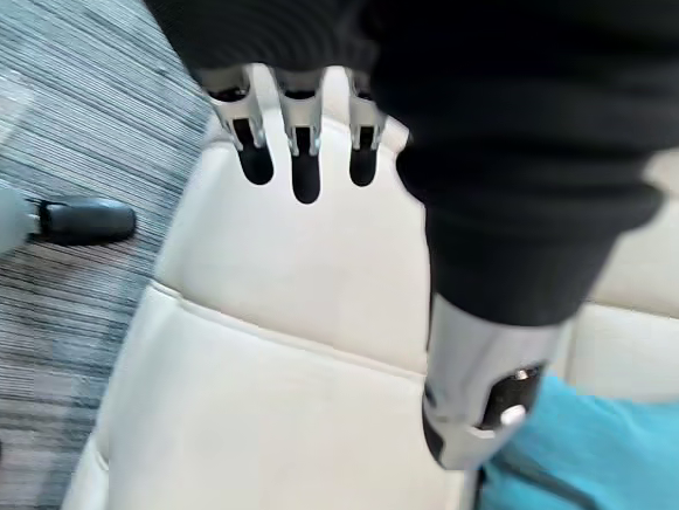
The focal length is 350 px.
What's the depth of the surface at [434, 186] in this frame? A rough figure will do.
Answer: 0.06 metres
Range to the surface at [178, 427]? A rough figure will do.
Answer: 0.26 metres
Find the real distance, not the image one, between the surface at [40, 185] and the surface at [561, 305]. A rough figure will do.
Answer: 0.65 metres
